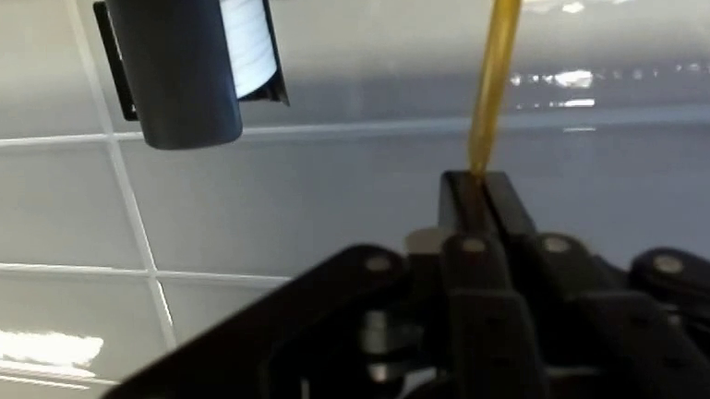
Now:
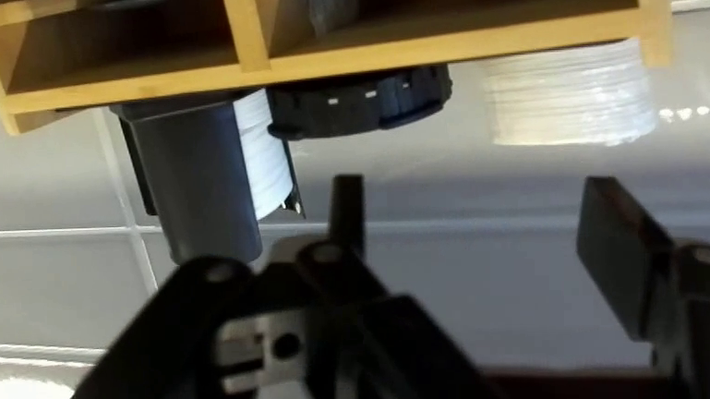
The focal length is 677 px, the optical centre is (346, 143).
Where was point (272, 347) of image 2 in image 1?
on the gripper
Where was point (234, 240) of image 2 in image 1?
[211, 119]
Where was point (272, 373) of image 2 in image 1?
on the gripper
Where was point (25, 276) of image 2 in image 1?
out of view
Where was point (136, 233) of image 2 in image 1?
[113, 140]
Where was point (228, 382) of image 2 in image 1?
on the gripper
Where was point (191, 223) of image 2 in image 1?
[166, 104]
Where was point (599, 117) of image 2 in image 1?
out of view
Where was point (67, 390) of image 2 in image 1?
[43, 309]
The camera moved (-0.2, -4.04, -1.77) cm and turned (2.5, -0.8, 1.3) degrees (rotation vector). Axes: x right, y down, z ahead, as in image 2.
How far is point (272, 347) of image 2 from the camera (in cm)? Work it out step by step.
Same point in image 1: it moves with the camera, so can't triangulate
Depth by eye ≈ 11.7 cm
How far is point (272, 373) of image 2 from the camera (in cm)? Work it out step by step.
Same point in image 1: it moves with the camera, so can't triangulate
Depth by eye ≈ 11.9 cm
